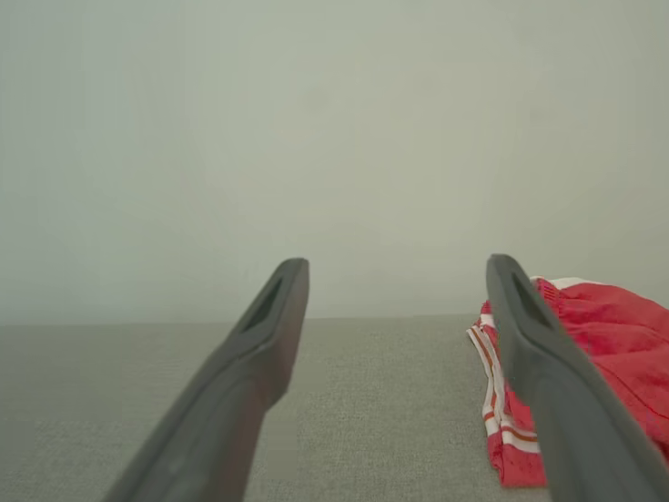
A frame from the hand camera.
How far back from the lens is the point at [494, 118] in mm?
Answer: The camera's distance to the point at [494, 118] comes out to 560 mm.
How far is it from the point at [380, 167] over to the point at [528, 215] in mm?
Answer: The distance from the point at [380, 167] to the point at [528, 215] is 216 mm.
What's the z-distance of the point at [234, 19] from the camera in mm?
Answer: The point at [234, 19] lies at roughly 577 mm from the camera.
I'd like to know which is nearer the camera: the point at [528, 215] or the point at [117, 305].
Answer: Measured from the camera, the closer of the point at [528, 215] and the point at [117, 305] is the point at [528, 215].
I'd like the distance from the camera to the point at [483, 19]. Use mm.
Answer: The depth of the point at [483, 19] is 529 mm.
The point at [434, 73] is how far from the camera in mm?
Answer: Measured from the camera, the point at [434, 73] is 557 mm away.
